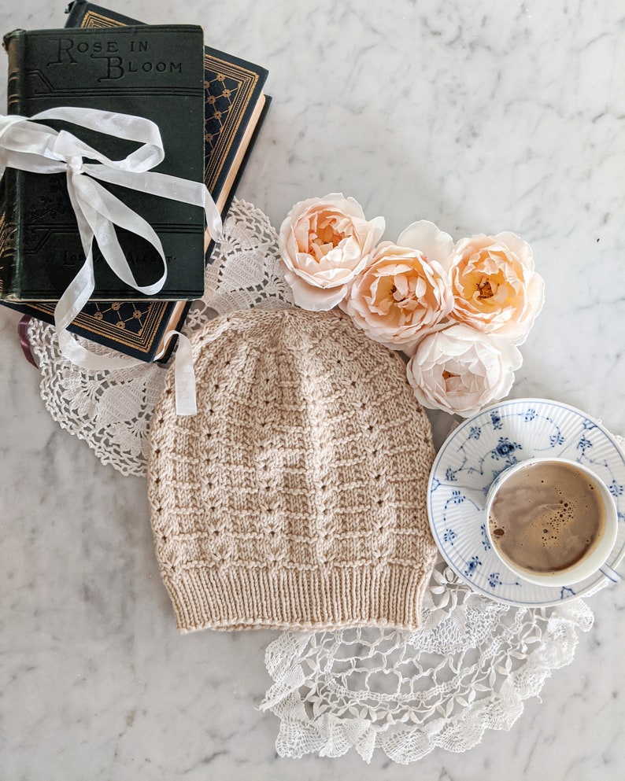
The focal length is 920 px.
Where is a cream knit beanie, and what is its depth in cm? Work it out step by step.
Position in the image: (292, 480)
Endpoints: (282, 312), (299, 628)
Size in pixels = √((299 − 282)² + (628 − 312)²) = 316 px
Real size ≈ 21.7 cm
Distance = focal length × real size ÷ size in pixels = 920 × 21.7 ÷ 316 = 63.2 cm
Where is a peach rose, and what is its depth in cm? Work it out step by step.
Position in the image: (402, 288)
Endpoints: (375, 340), (435, 226)
Size in pixels = √((435 − 375)² + (340 − 226)²) = 129 px
Real size ≈ 8.2 cm
Distance = focal length × real size ÷ size in pixels = 920 × 8.2 ÷ 129 = 58.5 cm
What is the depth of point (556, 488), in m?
0.59
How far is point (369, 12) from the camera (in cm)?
64.4
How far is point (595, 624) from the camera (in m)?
0.65
